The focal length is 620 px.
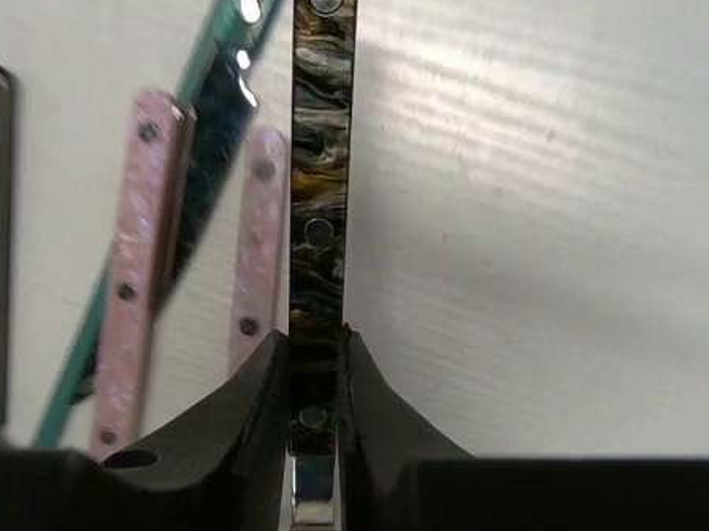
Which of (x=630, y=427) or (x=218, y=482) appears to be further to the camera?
(x=630, y=427)

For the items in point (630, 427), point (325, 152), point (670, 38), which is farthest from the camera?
point (630, 427)

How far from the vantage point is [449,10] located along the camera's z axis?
15.4 centimetres

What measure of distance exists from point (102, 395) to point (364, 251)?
8.4 centimetres

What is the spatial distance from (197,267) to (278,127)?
4.4cm

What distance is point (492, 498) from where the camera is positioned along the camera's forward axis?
33 mm

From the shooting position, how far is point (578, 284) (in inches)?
6.56

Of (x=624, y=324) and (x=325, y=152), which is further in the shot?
(x=624, y=324)

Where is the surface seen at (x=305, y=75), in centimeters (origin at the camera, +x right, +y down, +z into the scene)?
(-0.9, -3.4, 11.3)

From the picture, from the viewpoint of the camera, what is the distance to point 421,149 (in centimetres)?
16.1

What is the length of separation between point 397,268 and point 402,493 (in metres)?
0.130

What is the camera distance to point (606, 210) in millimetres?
162

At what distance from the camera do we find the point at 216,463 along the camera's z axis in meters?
0.072

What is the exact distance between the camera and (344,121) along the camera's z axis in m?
0.115

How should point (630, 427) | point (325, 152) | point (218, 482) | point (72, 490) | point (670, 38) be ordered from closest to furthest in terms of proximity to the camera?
point (72, 490) → point (218, 482) → point (325, 152) → point (670, 38) → point (630, 427)

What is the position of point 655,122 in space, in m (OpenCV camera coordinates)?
(0.076, -0.036, 0.157)

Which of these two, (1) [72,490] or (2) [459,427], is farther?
(2) [459,427]

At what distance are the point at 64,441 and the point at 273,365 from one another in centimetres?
10.4

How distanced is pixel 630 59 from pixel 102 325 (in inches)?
6.01

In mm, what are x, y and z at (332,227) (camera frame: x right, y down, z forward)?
(-4, -7, 121)

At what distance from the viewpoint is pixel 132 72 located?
0.161 metres

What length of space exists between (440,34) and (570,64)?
0.033m

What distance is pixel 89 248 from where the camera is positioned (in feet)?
0.560
